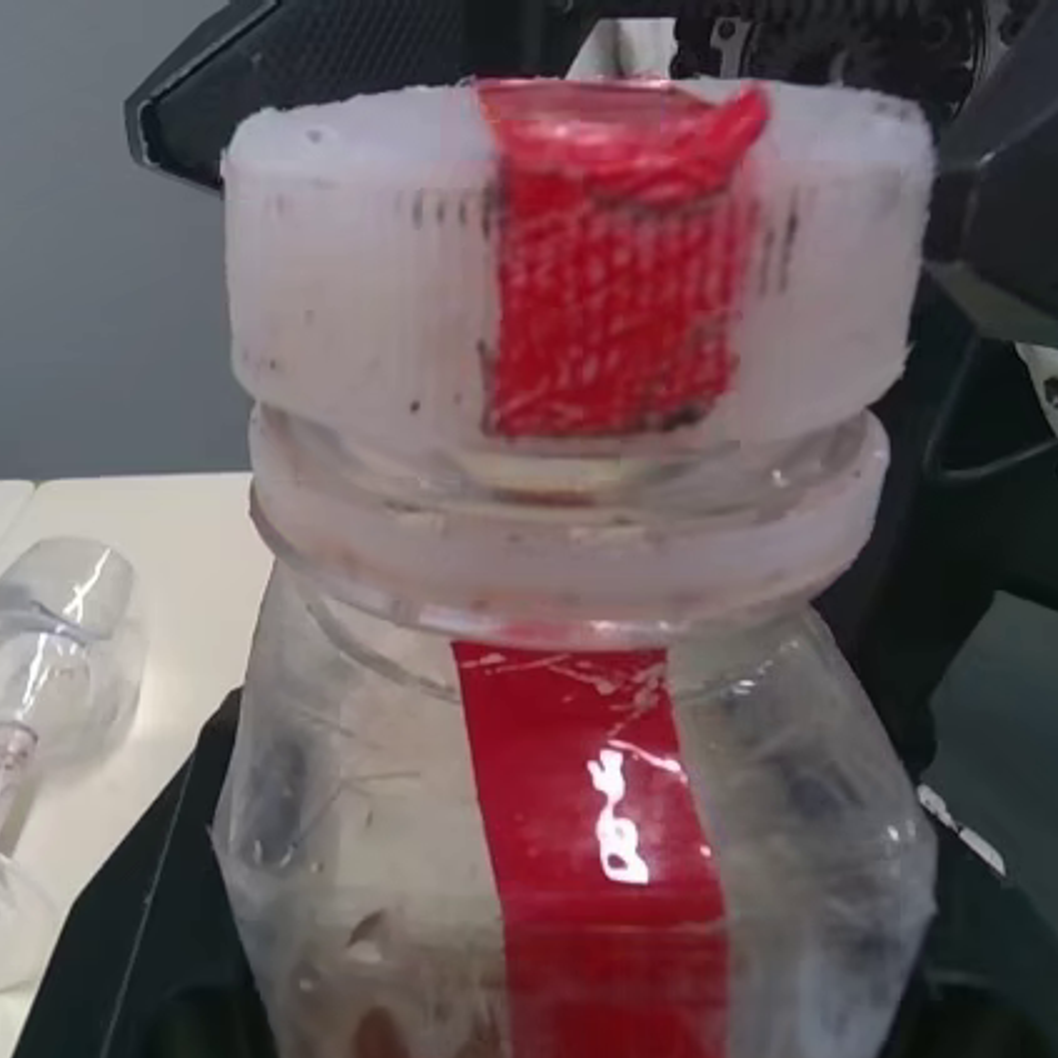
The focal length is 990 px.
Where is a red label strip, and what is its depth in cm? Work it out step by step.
Position in the image: (611, 901)
Opposite edges: (502, 932), (721, 903)
Size in the image = sqrt((721 - 502)^2 + (932 - 903)^2) = 221 px
Actual size: about 1.2 cm
Depth = focal length * actual size / size in the image = 990 * 1.2 / 221 = 5.4 cm
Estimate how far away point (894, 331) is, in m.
0.060
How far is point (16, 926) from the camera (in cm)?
32.4
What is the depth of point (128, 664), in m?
0.444
